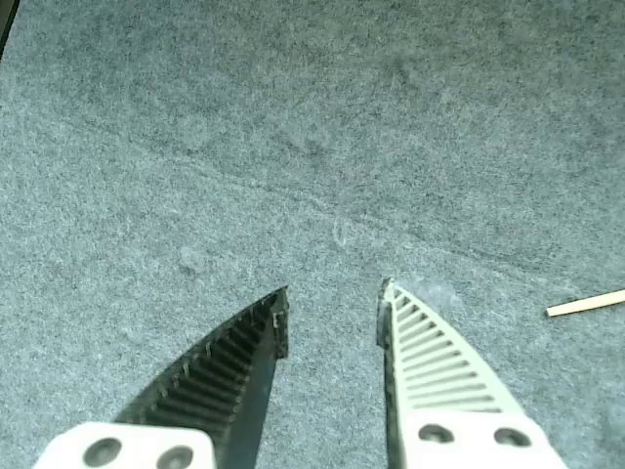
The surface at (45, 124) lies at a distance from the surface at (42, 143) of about 1.3 centimetres.
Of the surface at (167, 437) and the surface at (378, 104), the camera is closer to the surface at (167, 437).
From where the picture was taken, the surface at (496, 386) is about 8.7 centimetres away.
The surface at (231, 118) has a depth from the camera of 27.5 centimetres.
